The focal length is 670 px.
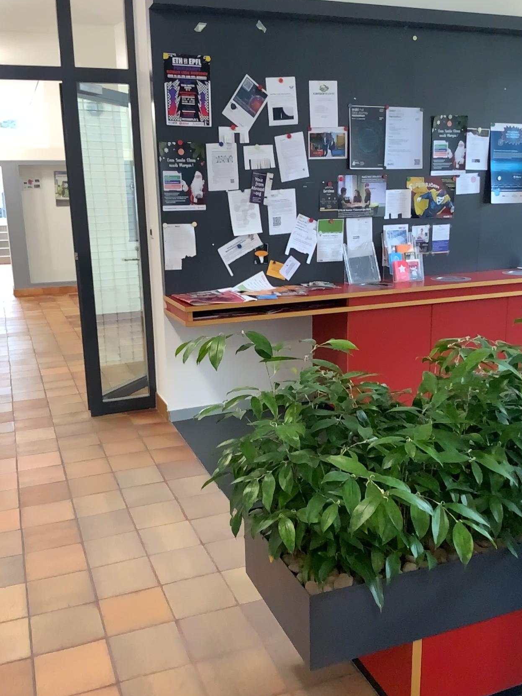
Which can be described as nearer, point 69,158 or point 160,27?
point 160,27

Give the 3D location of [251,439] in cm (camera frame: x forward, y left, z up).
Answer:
(190, 3, -26)

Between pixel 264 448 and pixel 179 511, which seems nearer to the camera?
pixel 264 448

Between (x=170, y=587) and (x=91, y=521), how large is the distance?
2.38ft

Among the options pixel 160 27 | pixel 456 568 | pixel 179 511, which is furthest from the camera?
pixel 160 27

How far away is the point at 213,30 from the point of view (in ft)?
13.8

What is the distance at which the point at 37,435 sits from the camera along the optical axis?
14.4ft

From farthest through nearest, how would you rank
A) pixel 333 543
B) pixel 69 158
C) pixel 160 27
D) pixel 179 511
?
pixel 69 158, pixel 160 27, pixel 179 511, pixel 333 543

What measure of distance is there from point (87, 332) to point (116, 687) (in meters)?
2.92

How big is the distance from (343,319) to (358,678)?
2.72 metres

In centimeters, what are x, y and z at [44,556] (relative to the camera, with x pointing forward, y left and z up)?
(293, 95, -91)

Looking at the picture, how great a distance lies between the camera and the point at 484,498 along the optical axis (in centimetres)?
185

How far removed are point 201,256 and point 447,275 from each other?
1812 mm

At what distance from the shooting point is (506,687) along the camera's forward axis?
6.82 feet

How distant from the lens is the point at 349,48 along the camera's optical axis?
15.0ft

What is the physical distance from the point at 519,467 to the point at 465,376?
1.00 feet

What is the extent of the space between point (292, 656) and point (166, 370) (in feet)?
8.66

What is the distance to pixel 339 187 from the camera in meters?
4.74

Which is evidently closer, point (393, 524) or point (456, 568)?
point (393, 524)

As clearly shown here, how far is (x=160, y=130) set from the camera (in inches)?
166

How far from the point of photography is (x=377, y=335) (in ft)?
15.1

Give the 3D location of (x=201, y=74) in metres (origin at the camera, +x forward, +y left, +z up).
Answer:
(4.24, 0.38, 1.74)

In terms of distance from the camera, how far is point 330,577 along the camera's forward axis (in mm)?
1737
